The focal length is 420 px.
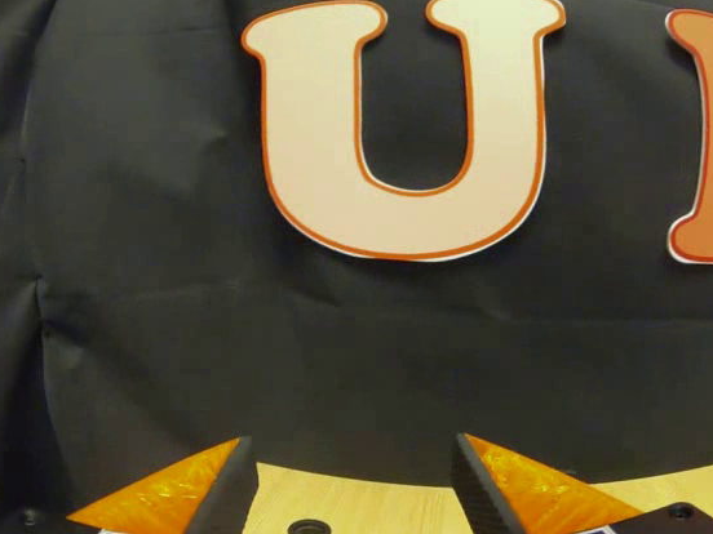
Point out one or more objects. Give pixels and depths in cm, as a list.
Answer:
- black cloth wall [175,307]: 49.3 cm
- tabletop [309,530]: 42.6 cm

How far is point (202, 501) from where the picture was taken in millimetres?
98

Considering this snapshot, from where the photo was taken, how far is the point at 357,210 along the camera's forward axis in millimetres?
431

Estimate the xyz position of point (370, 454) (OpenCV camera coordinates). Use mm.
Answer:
(19, 289, 508)

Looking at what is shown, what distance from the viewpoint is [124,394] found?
485mm

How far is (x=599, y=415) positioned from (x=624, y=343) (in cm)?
11.4

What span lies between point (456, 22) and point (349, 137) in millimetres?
183

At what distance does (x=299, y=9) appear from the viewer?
0.399m

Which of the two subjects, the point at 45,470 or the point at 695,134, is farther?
the point at 45,470

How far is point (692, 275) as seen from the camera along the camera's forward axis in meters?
0.329

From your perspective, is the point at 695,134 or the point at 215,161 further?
the point at 215,161

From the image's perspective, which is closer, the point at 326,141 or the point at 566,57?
the point at 566,57

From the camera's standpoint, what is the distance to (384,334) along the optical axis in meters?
0.456

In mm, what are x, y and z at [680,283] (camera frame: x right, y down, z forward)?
(340, 20, 337)

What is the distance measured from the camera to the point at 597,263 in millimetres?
368

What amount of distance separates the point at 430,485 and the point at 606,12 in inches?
27.56

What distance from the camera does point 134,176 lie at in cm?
46.4

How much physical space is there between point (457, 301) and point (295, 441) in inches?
12.78
